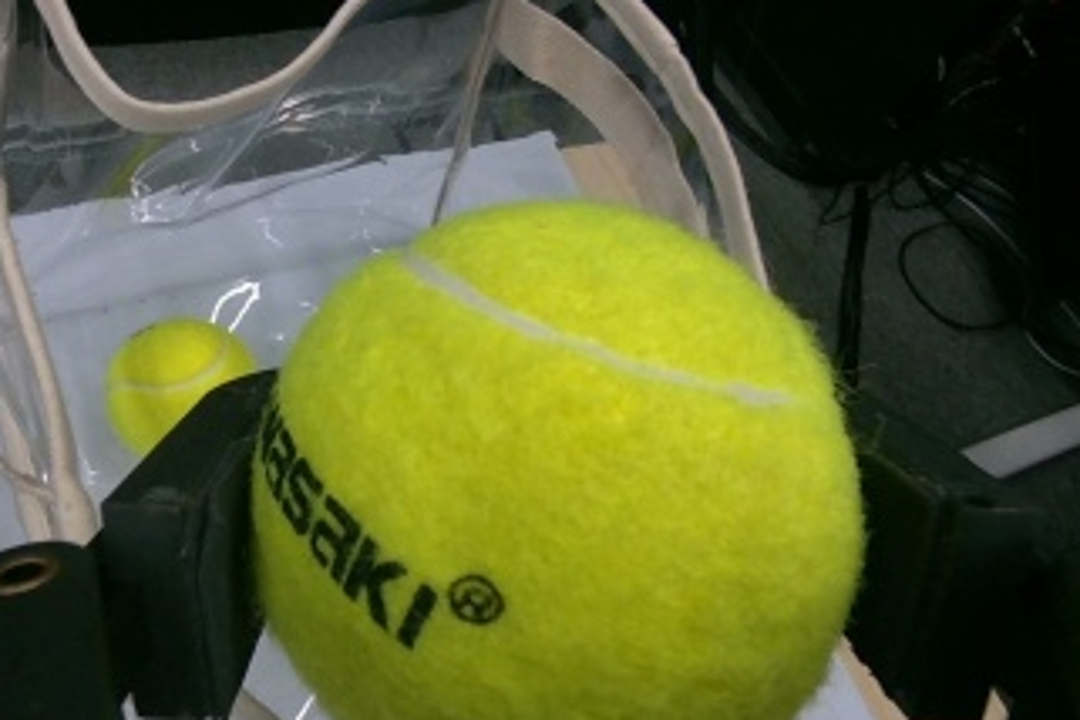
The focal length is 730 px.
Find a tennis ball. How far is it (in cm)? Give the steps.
Position in the image: (180, 354)
Edge pixels: (108, 418), (219, 331)
Size in pixels = √((219 - 108)² + (418 - 331)²) = 141 px
Physical size ≈ 5.8 cm
Depth = focal length × physical size / size in pixels = 730 × 5.8 / 141 = 30.0 cm
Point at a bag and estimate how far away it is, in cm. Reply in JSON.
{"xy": [284, 206], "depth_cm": 42.2}
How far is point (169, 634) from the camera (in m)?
0.070
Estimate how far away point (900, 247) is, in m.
1.492
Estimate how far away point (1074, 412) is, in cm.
133.7
